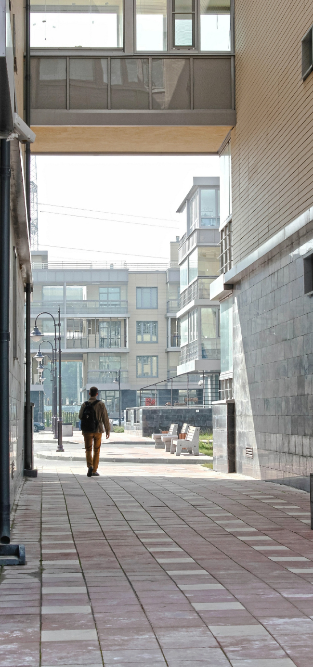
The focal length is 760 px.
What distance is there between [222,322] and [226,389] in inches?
62.3

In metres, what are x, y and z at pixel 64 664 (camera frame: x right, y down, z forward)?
(-0.43, 1.56, 3.59)

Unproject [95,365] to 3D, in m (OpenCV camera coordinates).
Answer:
(-5.41, 2.87, 67.06)

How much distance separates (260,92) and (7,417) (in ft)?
31.6

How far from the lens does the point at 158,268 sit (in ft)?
228

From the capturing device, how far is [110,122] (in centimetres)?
1600

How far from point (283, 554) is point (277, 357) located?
6383 millimetres

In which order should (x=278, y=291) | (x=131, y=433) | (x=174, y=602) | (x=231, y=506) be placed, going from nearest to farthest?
1. (x=174, y=602)
2. (x=231, y=506)
3. (x=278, y=291)
4. (x=131, y=433)

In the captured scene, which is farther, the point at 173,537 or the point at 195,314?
the point at 195,314

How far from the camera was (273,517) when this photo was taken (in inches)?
339

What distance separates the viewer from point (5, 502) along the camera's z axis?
6.32 meters

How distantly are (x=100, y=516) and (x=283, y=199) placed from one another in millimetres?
6186

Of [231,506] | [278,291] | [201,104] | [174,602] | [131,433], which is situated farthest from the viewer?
[131,433]

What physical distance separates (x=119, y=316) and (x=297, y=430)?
56.5 metres

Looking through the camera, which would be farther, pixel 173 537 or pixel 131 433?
pixel 131 433

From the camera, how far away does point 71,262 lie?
6825 centimetres

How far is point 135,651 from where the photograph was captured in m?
3.79

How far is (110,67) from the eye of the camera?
16219mm

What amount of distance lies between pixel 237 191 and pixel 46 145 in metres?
4.74

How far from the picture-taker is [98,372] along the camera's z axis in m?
66.9

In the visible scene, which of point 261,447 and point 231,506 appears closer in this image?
point 231,506

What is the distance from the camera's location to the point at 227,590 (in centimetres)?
507

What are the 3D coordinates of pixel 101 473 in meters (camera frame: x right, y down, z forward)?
(-1.13, 2.90, 15.75)
